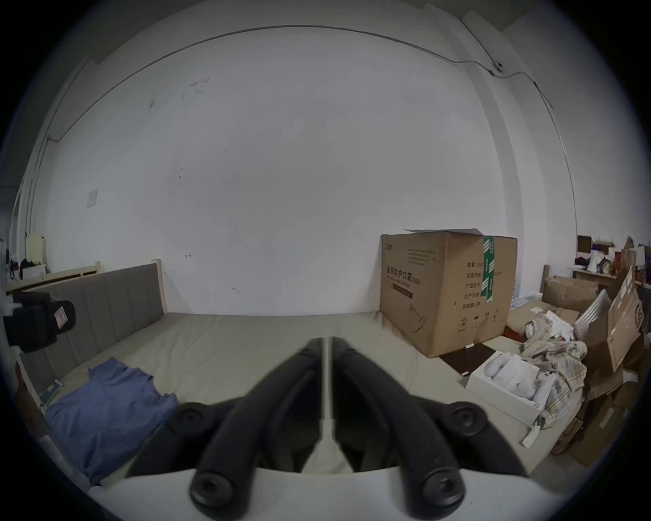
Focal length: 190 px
> From the camera's point of view, is the surface at (227, 104) more than 200 cm away? (Y/N)
N.
> Between the surface at (461, 387) and the surface at (221, 323), what's the distance?
116.7 cm.
> The surface at (202, 140) to the surface at (293, 240), how far?
97.7 cm.
> the camera and the surface at (283, 97) less than 59 cm apart? (Y/N)
N.
> Need depth of the surface at (348, 118) from the camera.
107.3 cm.
